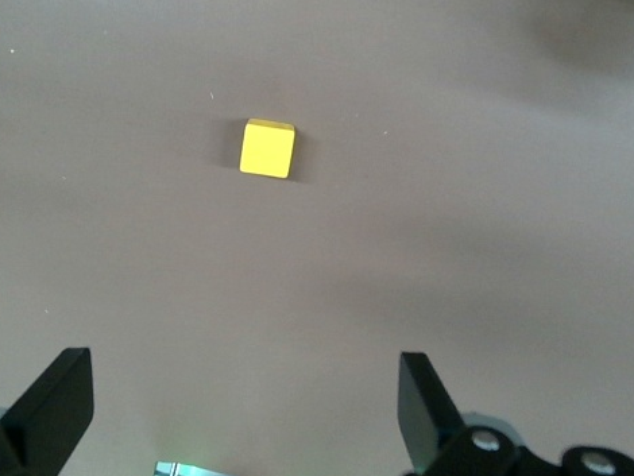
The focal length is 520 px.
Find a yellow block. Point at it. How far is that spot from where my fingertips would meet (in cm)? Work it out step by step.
Where the fingertips would meet: pixel (251, 364), depth ~ 16.4 cm
Yellow block: pixel (269, 139), depth ~ 52.4 cm
Forward = object depth - fingertip depth = 52.4 - 16.4 = 36.0 cm
Right of the fingertips ~ -0.5 cm
Down from the fingertips ~ -9.5 cm
Total distance = sqrt(forward**2 + right**2 + down**2) = sqrt(36.0**2 + (-0.5)**2 + (-9.5)**2) = 37.2 cm
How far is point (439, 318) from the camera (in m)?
0.62
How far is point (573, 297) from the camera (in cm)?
60.3
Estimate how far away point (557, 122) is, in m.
0.56
